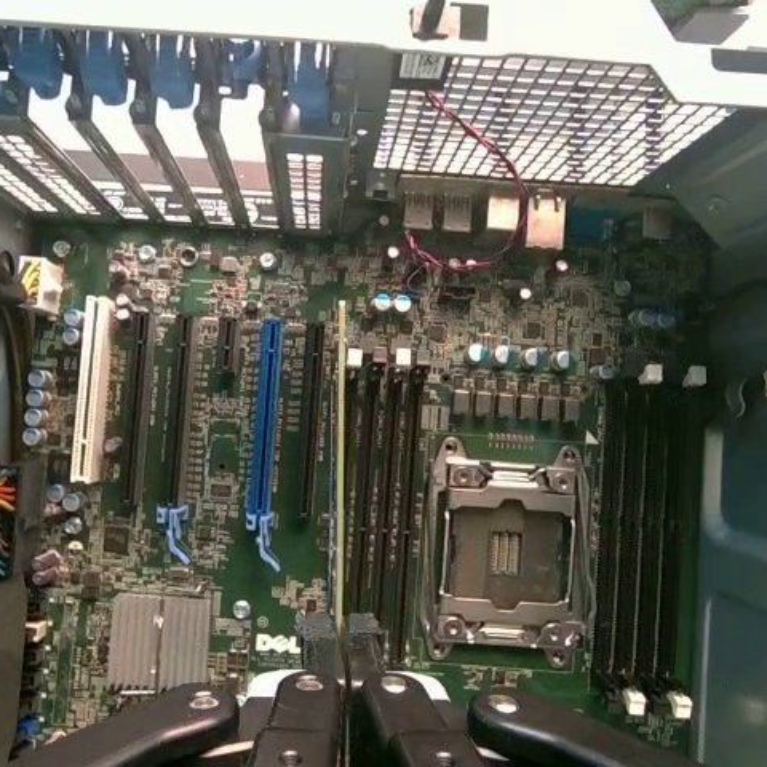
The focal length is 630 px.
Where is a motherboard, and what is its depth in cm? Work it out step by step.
Position in the image: (286, 430)
Edges: (48, 465), (696, 480)
Span in the image = √((696 − 48)² + (480 − 465)²) = 648 px
True span ≈ 30.7 cm
Depth = focal length × true span / span in the image = 630 × 30.7 / 648 = 29.8 cm
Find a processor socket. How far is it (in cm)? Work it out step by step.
Position in the image: (507, 547)
Edges: (502, 644), (514, 464)
Span in the image = √((514 − 502)² + (644 − 464)²) = 180 px
True span ≈ 8.3 cm
Depth = focal length × true span / span in the image = 630 × 8.3 / 180 = 29.1 cm
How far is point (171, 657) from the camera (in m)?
0.288
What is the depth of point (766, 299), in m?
0.260
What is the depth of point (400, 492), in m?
0.295
